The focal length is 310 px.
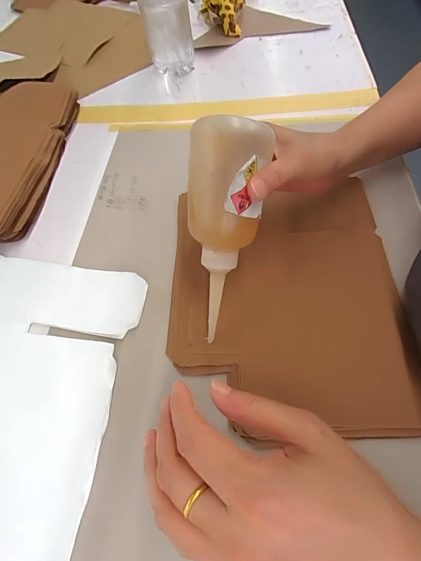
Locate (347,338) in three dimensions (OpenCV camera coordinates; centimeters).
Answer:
(11.8, 4.7, 26.6)

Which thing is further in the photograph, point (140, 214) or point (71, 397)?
point (140, 214)

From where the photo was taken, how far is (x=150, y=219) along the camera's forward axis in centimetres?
34.4

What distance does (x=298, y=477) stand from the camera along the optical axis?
0.150 metres

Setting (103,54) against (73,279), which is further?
(103,54)

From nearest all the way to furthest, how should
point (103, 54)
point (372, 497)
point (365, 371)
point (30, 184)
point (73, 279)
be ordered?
point (372, 497), point (365, 371), point (73, 279), point (30, 184), point (103, 54)

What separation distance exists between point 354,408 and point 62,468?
0.220 meters

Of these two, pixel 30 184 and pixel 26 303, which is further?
pixel 30 184

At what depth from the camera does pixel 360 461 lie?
0.168 m

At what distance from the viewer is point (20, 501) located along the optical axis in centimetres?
24.1

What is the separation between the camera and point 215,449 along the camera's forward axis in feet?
0.525

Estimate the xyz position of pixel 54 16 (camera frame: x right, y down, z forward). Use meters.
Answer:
(-0.319, -0.541, 0.583)

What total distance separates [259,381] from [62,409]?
0.159 metres

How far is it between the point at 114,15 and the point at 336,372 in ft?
2.374

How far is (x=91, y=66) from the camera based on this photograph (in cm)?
51.3

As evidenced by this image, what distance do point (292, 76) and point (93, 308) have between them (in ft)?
1.450

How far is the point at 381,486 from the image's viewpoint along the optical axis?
0.163m

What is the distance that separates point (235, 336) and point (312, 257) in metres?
0.106

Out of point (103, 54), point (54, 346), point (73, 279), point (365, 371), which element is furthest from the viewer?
point (103, 54)

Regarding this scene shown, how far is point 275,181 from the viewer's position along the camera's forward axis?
220 mm

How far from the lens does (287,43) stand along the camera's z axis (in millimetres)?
483

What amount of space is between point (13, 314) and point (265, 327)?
0.234m

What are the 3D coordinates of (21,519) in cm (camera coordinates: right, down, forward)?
(-12.7, 16.0, 23.6)
